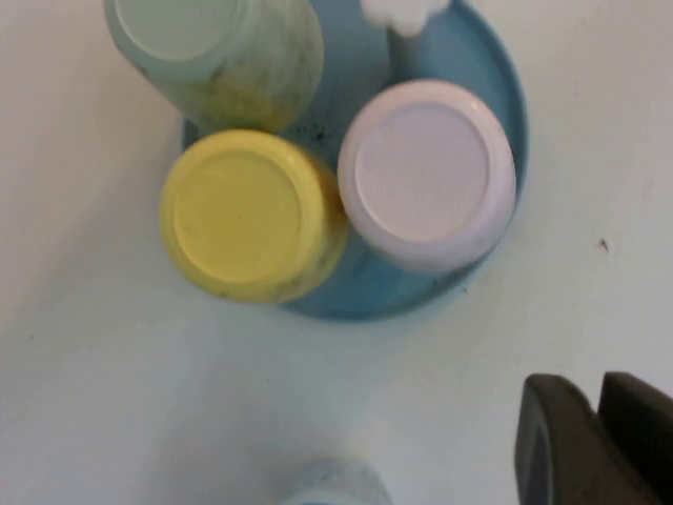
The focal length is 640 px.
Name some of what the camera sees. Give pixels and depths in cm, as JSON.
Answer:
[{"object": "stand", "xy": [507, 93], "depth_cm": 33.1}, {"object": "cup", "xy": [426, 174], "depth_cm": 21.0}]

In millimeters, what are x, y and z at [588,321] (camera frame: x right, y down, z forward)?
(130, 28, 328)

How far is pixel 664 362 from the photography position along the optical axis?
1.067ft

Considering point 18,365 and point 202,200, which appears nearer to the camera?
point 202,200

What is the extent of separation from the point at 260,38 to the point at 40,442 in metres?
0.269

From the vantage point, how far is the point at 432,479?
0.342 metres

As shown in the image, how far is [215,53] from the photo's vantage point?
22.0 centimetres

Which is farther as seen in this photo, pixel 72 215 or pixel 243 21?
pixel 72 215

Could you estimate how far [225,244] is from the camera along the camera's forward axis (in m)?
0.216

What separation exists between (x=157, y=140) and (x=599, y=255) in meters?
0.242

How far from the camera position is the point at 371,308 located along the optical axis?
0.337m

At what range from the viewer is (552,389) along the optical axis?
10.5 cm

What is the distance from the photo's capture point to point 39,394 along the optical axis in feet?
1.200

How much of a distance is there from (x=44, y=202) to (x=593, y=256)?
0.297 m

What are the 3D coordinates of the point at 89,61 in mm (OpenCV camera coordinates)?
(-134, -113, 354)

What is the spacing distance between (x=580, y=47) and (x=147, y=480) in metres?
0.326

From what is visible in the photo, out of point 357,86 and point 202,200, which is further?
point 357,86

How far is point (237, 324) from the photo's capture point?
0.350 metres
